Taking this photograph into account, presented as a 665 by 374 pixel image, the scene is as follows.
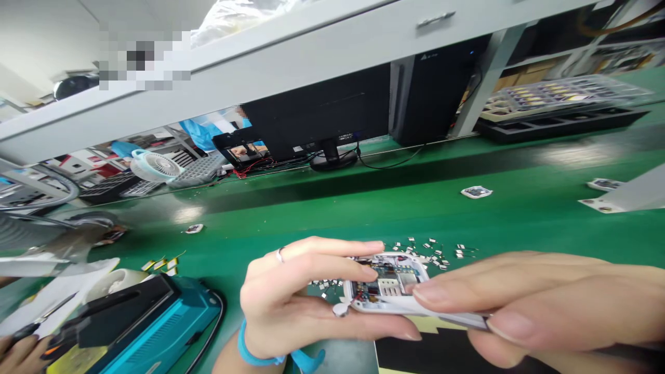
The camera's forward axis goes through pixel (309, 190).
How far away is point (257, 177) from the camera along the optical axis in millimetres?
731

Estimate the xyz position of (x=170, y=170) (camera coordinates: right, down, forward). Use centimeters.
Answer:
(-77.2, -14.5, 89.7)

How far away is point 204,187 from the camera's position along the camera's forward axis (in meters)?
0.783

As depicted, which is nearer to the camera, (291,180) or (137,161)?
(291,180)

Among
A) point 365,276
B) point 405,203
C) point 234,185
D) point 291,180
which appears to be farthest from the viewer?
point 234,185

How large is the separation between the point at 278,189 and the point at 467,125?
2.356 ft

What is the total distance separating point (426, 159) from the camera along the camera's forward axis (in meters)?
0.529

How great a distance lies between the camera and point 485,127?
55.1cm

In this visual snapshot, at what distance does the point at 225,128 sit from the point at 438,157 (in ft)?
4.425

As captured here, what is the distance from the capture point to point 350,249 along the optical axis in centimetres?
9.7

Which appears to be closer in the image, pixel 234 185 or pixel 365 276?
pixel 365 276

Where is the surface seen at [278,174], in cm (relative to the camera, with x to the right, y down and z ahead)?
(-13.2, -8.9, 69.6)

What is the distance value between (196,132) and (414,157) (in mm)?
1406

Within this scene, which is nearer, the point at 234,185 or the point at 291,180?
the point at 291,180

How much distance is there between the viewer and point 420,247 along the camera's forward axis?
0.311 metres

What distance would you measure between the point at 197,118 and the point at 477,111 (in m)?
1.518

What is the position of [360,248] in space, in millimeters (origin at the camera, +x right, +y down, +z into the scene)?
(31, 47, 98)

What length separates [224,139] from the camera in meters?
0.658

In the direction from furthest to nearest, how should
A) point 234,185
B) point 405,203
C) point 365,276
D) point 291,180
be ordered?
1. point 234,185
2. point 291,180
3. point 405,203
4. point 365,276

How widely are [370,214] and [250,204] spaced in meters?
0.444

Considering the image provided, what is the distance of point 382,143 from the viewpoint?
650mm

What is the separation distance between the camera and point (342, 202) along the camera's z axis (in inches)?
18.14

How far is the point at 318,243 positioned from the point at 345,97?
57.3 centimetres
